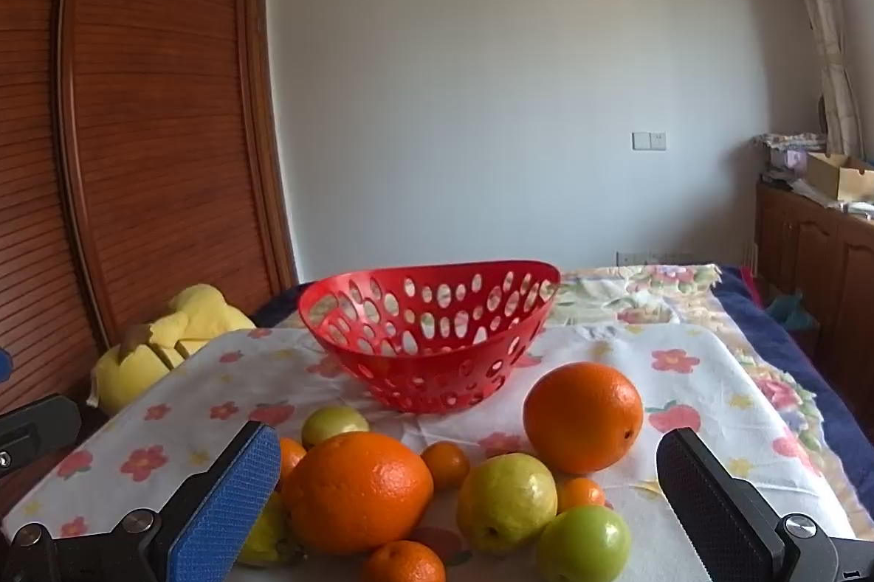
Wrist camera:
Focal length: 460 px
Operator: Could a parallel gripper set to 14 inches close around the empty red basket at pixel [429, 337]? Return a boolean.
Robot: true
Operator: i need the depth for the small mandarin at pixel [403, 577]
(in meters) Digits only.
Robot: 0.195
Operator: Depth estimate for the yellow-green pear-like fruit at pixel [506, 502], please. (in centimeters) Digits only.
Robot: 22.6
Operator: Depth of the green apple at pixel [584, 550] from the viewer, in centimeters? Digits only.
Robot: 19.7
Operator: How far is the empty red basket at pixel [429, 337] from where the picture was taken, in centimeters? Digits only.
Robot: 52.4
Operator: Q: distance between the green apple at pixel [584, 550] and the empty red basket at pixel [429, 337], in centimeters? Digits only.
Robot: 35.1
